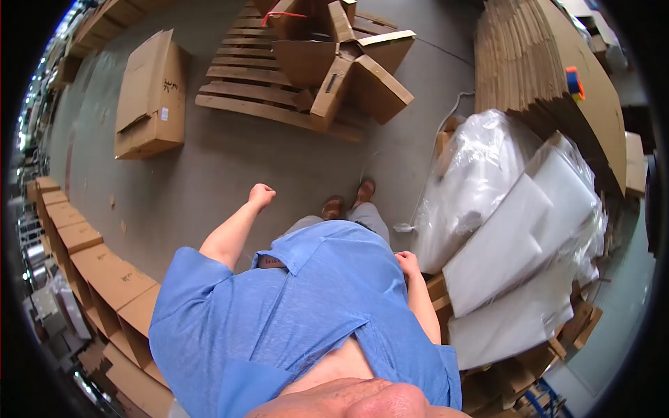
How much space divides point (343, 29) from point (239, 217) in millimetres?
882

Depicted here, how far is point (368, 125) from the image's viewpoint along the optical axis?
52.03 inches

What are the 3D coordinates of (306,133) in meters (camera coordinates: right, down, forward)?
(-0.174, -0.443, 1.274)

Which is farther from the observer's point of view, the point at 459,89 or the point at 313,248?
the point at 459,89

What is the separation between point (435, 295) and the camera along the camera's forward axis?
3.307 ft

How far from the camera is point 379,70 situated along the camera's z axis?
770 millimetres

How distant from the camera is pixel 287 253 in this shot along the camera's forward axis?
0.922 feet

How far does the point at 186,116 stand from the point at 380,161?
5.006 feet

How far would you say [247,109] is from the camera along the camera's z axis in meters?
1.195

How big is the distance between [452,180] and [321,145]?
810 millimetres

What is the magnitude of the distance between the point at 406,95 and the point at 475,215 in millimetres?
640

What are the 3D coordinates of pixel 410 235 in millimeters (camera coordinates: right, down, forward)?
(551, 225, 1483)

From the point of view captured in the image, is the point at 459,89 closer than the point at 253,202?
No

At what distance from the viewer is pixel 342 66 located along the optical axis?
0.756m

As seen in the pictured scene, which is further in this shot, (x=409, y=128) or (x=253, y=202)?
(x=409, y=128)

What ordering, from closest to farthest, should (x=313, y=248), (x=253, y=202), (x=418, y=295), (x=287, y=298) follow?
(x=287, y=298), (x=313, y=248), (x=418, y=295), (x=253, y=202)

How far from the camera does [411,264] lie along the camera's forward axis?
0.644 meters

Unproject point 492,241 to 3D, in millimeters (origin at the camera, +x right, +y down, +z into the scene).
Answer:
(640, 149, 684)

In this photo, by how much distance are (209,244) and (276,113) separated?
1.054 metres

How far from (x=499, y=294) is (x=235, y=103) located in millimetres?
1758

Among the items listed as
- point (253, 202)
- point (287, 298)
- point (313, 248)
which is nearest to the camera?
point (287, 298)

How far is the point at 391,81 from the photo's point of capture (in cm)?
77.8

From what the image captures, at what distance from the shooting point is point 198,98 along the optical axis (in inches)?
47.38
